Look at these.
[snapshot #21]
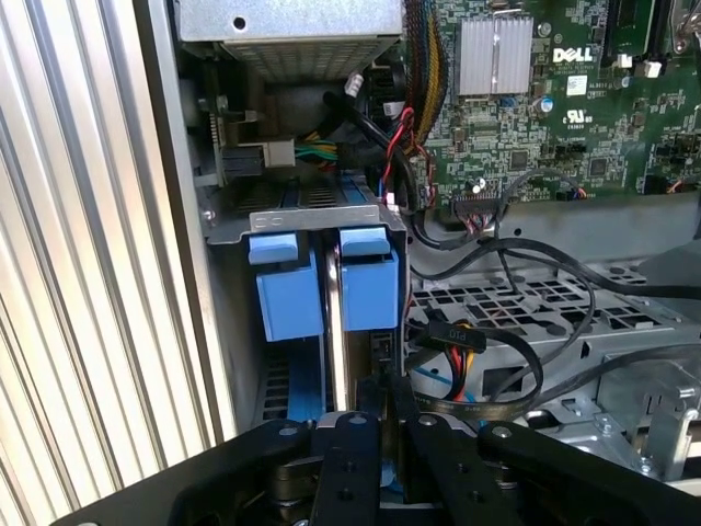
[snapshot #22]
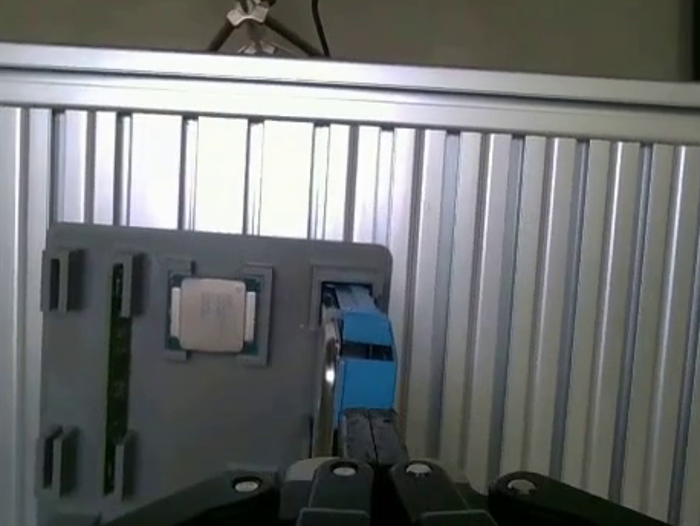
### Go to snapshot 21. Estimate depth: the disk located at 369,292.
around 15.9 cm

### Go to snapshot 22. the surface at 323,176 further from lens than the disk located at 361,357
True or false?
true

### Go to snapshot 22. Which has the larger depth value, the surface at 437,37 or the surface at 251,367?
the surface at 437,37

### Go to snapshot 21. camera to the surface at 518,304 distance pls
around 29.0 cm

